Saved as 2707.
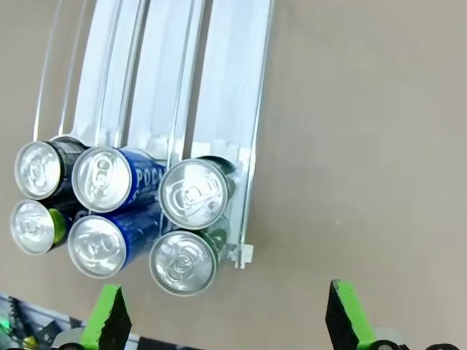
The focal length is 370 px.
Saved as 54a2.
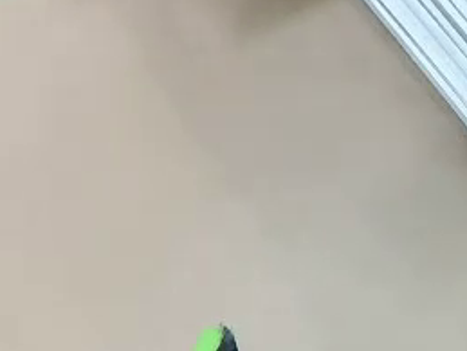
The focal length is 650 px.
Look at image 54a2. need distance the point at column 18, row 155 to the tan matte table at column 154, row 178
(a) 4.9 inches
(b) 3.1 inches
(a)
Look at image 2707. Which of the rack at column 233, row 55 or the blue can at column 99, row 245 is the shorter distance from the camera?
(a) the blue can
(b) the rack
(a)
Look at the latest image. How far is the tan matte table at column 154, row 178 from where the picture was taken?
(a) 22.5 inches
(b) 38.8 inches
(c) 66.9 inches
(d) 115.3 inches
(a)
